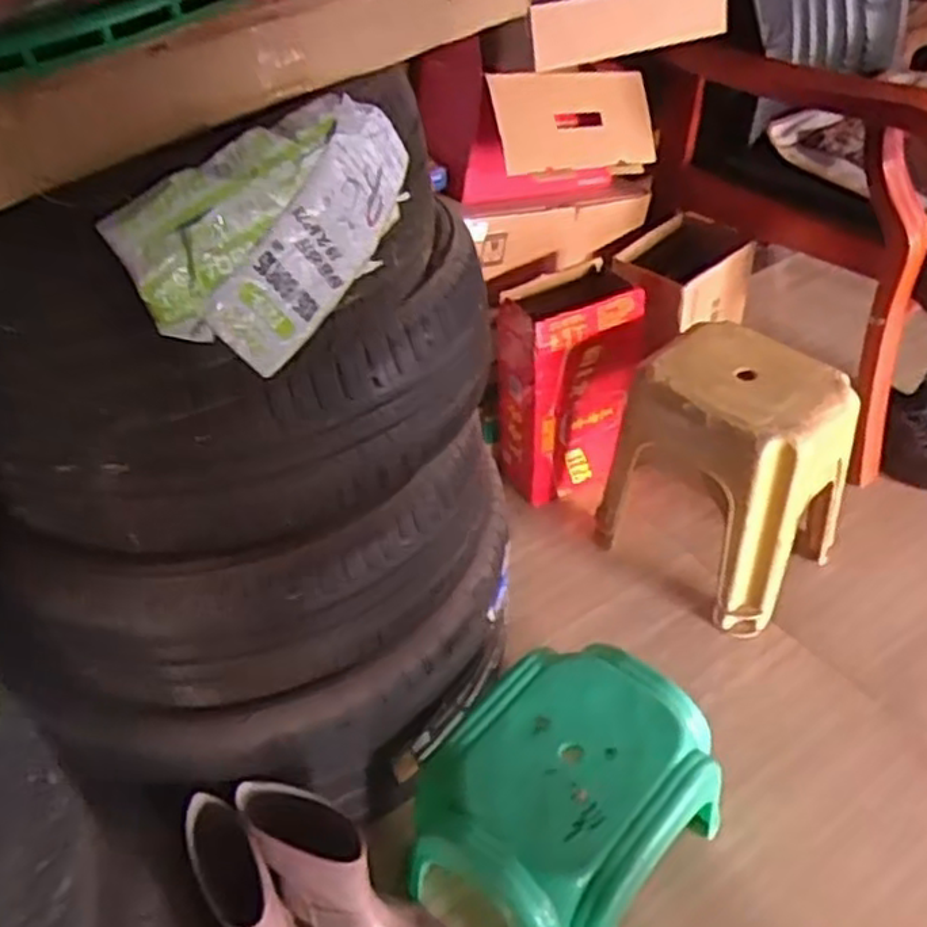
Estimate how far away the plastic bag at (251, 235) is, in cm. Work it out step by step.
Endpoints: (149, 314), (409, 156)
Actual span ≈ 23.5 cm
Span in pixels = √((409 − 149)² + (314 − 156)²) = 304 px
Focal length ≈ 890 px
Distance = focal length × actual span ÷ span in pixels = 890 × 23.5 ÷ 304 = 68.8 cm
